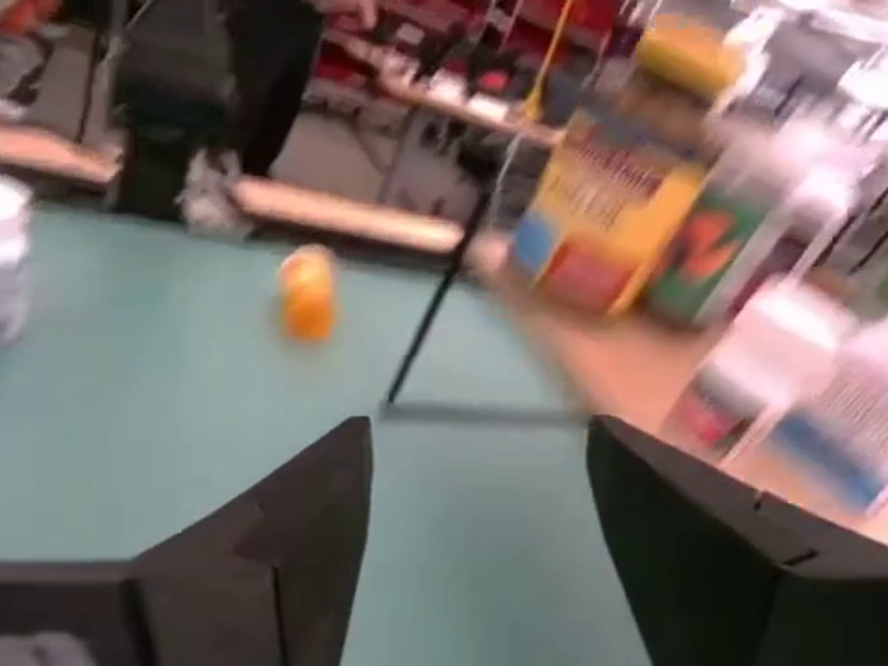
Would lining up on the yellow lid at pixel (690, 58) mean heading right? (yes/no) Yes
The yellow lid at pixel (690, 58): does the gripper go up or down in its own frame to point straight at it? Up
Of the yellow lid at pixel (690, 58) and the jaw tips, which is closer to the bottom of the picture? The jaw tips
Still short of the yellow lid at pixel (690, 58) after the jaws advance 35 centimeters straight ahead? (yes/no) No
